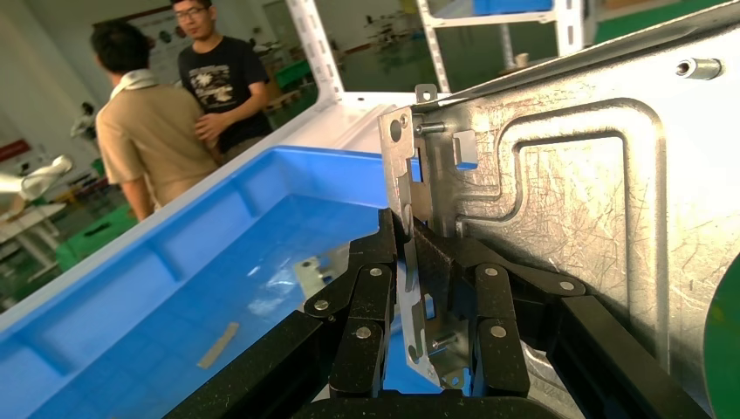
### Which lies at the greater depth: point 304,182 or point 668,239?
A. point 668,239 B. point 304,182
B

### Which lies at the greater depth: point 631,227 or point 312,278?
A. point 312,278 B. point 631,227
A

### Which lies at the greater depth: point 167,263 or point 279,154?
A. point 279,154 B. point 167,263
A

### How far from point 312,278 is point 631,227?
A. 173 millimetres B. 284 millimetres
B

